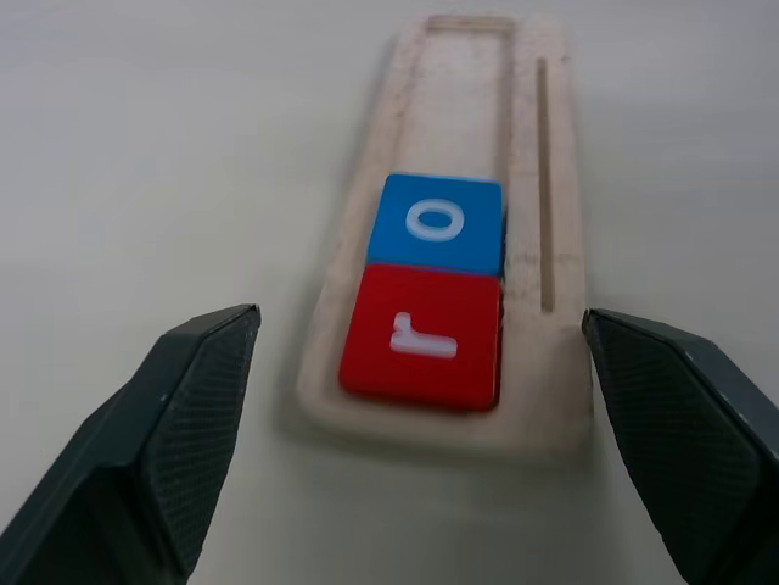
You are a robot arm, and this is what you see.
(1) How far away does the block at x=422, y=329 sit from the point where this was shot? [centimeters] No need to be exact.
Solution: 10 cm
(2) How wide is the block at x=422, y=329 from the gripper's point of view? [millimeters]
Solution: 30 mm
